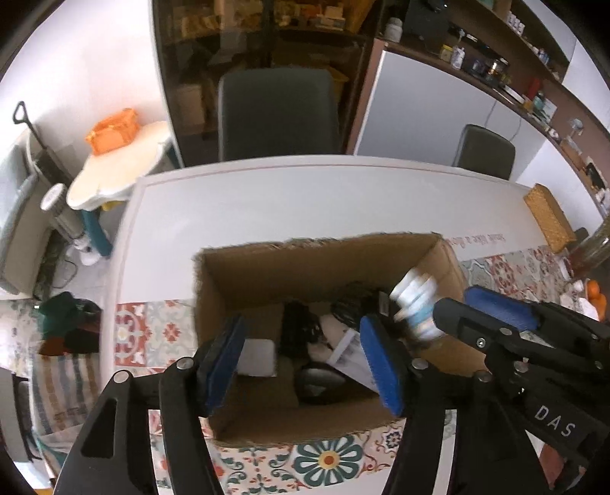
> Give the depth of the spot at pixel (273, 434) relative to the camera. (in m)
0.133m
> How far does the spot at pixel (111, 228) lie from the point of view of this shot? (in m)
1.170m
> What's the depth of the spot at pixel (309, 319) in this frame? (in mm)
281mm
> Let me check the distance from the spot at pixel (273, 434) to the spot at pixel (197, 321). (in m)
0.098m
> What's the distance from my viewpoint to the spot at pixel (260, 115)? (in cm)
62.5cm
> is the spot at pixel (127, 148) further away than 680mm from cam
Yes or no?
Yes
